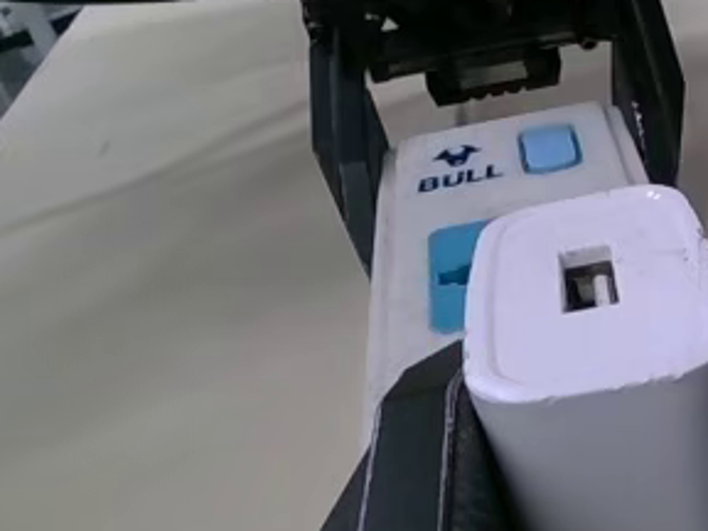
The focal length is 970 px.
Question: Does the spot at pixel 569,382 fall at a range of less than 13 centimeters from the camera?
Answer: Yes

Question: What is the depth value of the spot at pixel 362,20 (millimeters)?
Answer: It's about 234 millimeters away.

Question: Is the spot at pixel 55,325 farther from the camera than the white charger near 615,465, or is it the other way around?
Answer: The spot at pixel 55,325 is further.

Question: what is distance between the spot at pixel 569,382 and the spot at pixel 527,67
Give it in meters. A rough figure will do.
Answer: They're about 0.19 meters apart.

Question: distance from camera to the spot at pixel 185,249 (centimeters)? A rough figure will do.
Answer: 29 centimeters, roughly.

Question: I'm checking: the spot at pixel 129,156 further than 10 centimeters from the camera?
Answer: Yes

